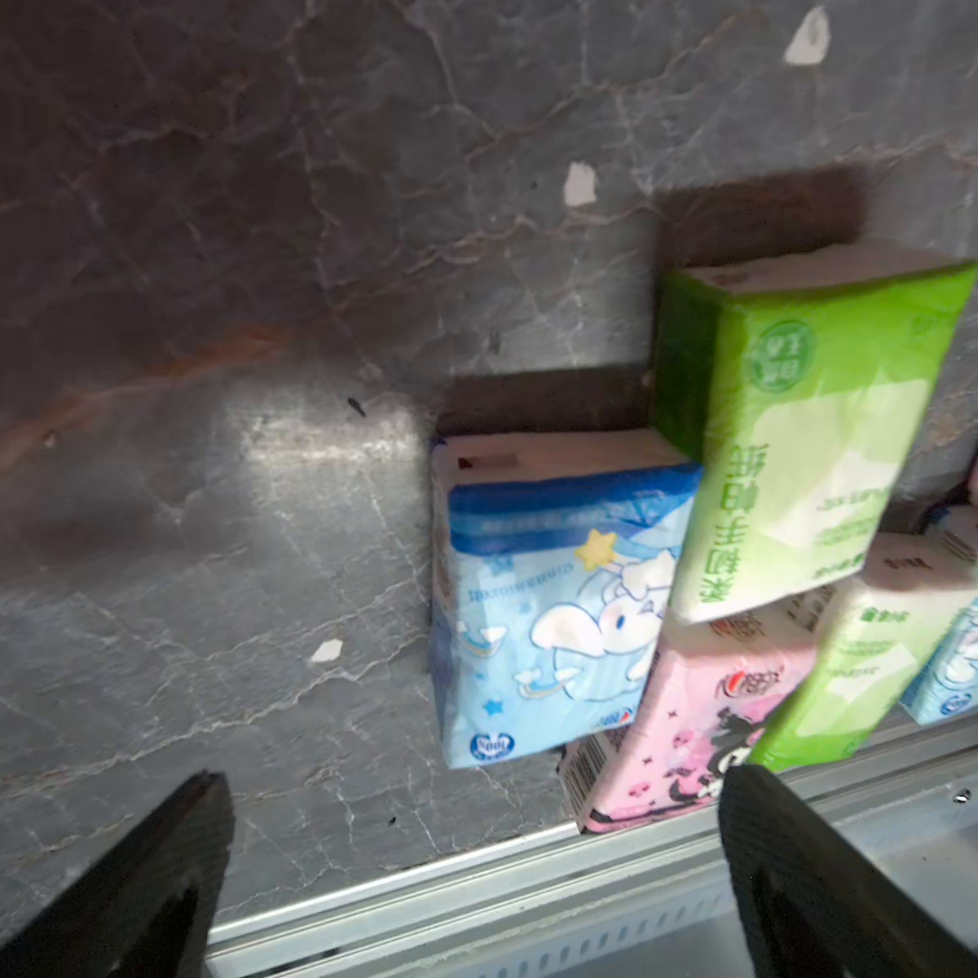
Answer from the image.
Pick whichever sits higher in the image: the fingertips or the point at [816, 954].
the fingertips
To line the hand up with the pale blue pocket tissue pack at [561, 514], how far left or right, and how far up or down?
right by 16 mm and up by 35 mm
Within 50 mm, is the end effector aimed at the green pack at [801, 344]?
nope
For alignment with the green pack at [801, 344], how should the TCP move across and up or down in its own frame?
right by 59 mm and up by 65 mm
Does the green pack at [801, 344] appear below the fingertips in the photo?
nope
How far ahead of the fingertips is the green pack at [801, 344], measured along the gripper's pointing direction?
about 37 mm
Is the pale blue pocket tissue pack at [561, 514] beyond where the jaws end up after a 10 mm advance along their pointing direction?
yep
